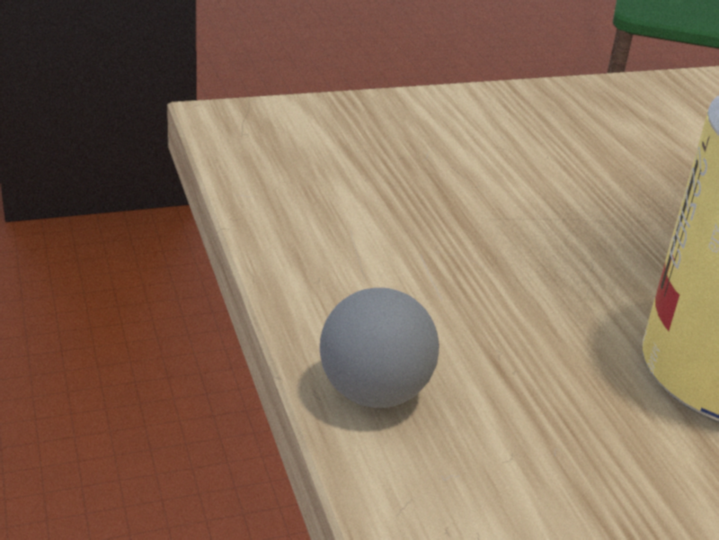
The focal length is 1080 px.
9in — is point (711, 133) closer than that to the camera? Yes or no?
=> no
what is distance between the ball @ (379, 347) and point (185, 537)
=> About 48.7in, straight-line.
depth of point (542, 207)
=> It's roughly 20.5in from the lens.
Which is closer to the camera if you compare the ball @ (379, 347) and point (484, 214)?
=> The ball @ (379, 347) is nearer the lens.
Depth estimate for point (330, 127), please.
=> It's 22.6in away.
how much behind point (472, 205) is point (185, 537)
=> Just about 39.7in.
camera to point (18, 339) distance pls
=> The camera is 73.2in from point (18, 339).
